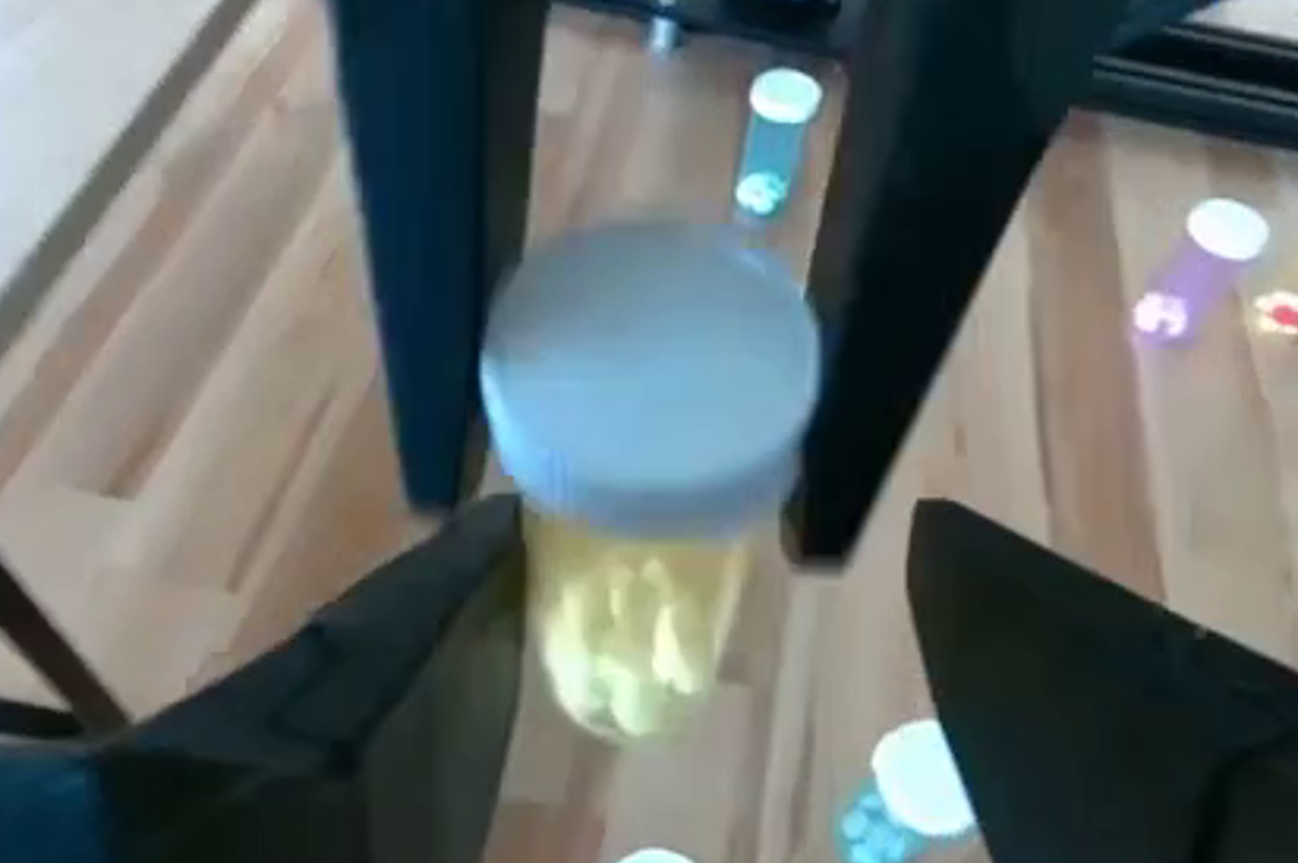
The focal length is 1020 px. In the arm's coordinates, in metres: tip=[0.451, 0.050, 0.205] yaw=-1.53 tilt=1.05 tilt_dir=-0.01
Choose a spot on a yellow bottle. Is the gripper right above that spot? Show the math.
Yellow bottle: pixel (650, 366)
Going straight down, the gripper lands at: (740, 548)
Offset right in the picture ≈ -0.012 m
Offset up in the picture ≈ -0.005 m (as if seen from straight overhead; perspective puts the point's pixel above the landing spot)
Picture right, in the arm's axes = (cos(yaw), sin(yaw)) = (cos(-1.53), sin(-1.53)) = (0.041, -0.999)
Picture up, in the arm's axes = (-sin(yaw), cos(yaw)) = (0.999, 0.041)
Move = offset right × picture right + offset up × picture up = -0.012 × (0.041, -0.999) + (-0.005) × (0.999, 0.041) = (-0.005, 0.012) m
New position = tip + move = (0.451, 0.050) + (-0.005, 0.012) = (0.446, 0.062) m
Distance to move = √((-0.005)² + 0.012²) = 0.013 m
Lined up (within 0.02 m)? 0.013 < 0.02, so yes
